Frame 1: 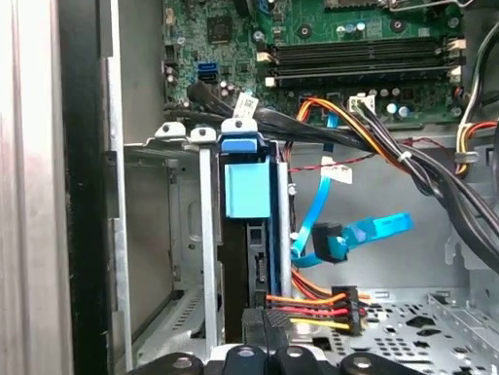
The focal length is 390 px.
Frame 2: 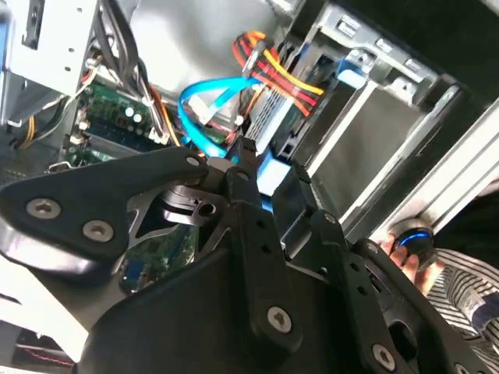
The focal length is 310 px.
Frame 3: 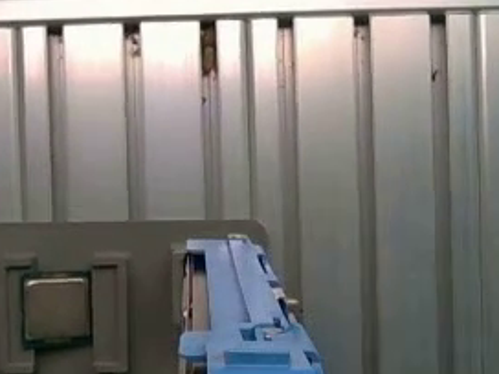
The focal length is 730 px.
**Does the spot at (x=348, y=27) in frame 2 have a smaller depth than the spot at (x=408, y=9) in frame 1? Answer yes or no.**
yes

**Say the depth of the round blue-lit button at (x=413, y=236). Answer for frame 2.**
about 456 mm

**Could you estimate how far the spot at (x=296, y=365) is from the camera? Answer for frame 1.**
about 110 mm

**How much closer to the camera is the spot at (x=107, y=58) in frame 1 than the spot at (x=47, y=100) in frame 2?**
36 mm

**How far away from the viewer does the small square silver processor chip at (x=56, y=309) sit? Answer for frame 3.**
about 356 mm

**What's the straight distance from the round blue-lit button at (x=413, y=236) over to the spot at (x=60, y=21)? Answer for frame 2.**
about 482 mm

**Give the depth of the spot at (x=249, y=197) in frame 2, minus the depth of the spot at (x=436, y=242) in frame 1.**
-230 mm

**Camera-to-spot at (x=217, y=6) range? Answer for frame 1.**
about 323 mm

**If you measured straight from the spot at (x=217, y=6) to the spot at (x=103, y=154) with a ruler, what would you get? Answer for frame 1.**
about 205 mm

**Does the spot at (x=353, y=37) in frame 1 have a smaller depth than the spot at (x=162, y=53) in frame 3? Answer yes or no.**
yes

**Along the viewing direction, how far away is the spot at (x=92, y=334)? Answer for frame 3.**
about 362 mm

